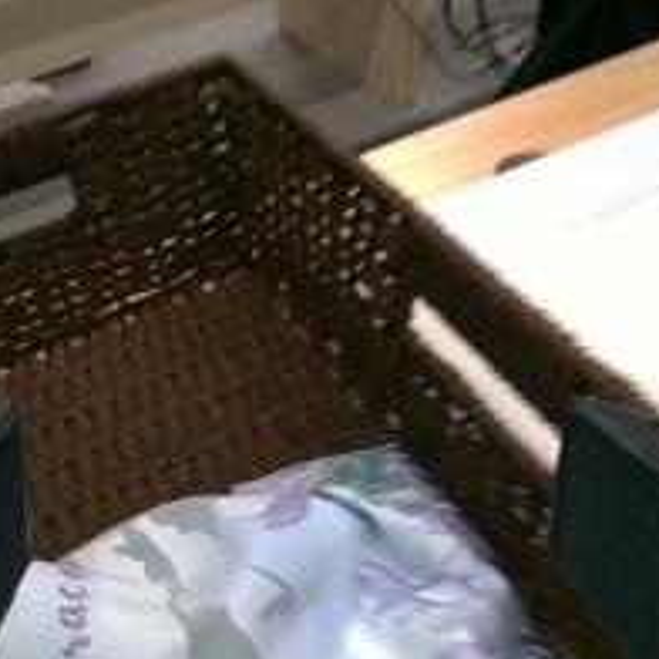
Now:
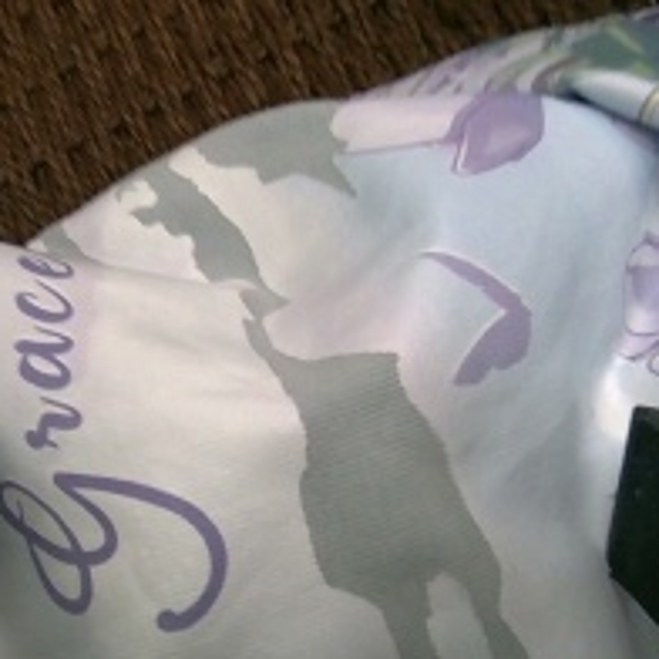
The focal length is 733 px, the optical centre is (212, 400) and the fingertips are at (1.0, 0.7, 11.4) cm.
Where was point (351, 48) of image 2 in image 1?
[239, 453]
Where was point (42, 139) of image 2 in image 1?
[52, 501]
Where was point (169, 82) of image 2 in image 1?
[133, 469]
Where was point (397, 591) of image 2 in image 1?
out of view
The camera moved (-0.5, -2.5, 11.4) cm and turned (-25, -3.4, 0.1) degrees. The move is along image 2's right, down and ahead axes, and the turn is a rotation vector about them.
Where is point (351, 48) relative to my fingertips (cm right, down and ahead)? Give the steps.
Same point in image 1: (239, 453)
Lens distortion: small
With the camera's turn undone = (239, 453) rotated by (25, 3.4, -0.1) degrees = (287, 120)
Disparity in y = 120 − 48 = 72 px
Pixels from centre = 120 − 400 = -280 px
Depth = (focal length × move down − pixels from centre × move ahead) / disparity = (733 × (-2.5) − (-280) × 11.4) / 72 = (-1832.5 − (-3192)) / 72 = 1359.5 / 72 = 18.9 cm
Right of the camera = (x − centre x) × depth / focal length = (351 − 212) × 18.9 / 733 = 3.6 cm
Down from the camera = (y − centre y) × depth / focal length = (48 − 400) × 18.9 / 733 = -9.1 cm
Offset = (right, down, depth) − fingertips = (3.6, -9.1, 18.9) − (1.0, 0.7, 11.4) = (2.6, -9.8, 7.5) cm
Would closing now pinch that exact spot? no
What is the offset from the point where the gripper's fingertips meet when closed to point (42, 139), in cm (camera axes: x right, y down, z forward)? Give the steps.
Same point in image 1: (52, 501)
Lens distortion: small
With the camera's turn undone = (52, 501) rotated by (25, 3.4, -0.1) degrees = (93, 175)
Disparity in x = 93 − 42 = 51 px
Pixels from centre = 93 − 212 = -119 px
Depth = (focal length × move right − pixels from centre × move ahead) / disparity = (733 × (-0.5) − (-119) × 11.4) / 51 = (-366.5 − (-1356.6)) / 51 = 990.1 / 51 = 19.4 cm
Right of the camera = (x − centre x) × depth / focal length = (42 − 212) × 19.4 / 733 = -4.5 cm
Down from the camera = (y − centre y) × depth / focal length = (139 − 400) × 19.4 / 733 = -6.9 cm
Offset = (right, down, depth) − fingertips = (-4.5, -6.9, 19.4) − (1.0, 0.7, 11.4) = (-5.5, -7.6, 8.0) cm
Would closing now pinch that exact spot? no
